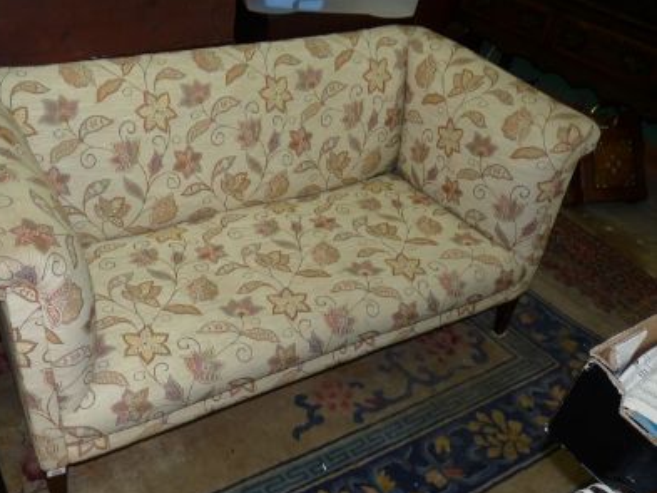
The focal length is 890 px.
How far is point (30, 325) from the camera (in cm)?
207.2
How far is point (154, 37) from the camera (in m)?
2.820
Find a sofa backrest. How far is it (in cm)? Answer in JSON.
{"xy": [209, 127], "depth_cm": 270.6}
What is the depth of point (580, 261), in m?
3.710
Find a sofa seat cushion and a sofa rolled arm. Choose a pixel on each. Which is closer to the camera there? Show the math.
Sofa seat cushion: pixel (271, 293), depth ≈ 255.8 cm
Sofa rolled arm: pixel (17, 253), depth ≈ 200.4 cm
Compare the depths: 200.4 < 255.8
Answer: sofa rolled arm
